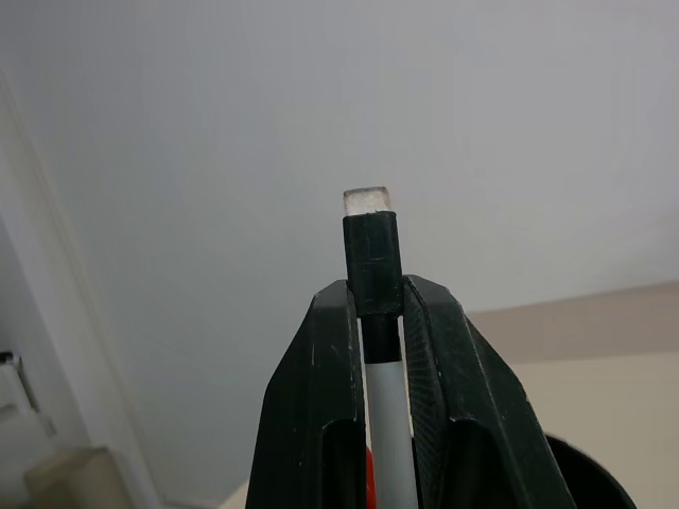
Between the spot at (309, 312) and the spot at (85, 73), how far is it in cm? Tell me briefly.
Estimated: 101.7 cm.

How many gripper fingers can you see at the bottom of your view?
You can see two gripper fingers.

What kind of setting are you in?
You are indoors, facing a plain, pale wall or ceiling.

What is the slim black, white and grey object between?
It is between the two dark fingers of your gripper.

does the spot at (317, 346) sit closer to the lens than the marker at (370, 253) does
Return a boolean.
true

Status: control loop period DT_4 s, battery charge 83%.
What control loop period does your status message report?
DT_4 s

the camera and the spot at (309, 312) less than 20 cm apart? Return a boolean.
true

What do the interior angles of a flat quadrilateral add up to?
They add up to 360 degrees.

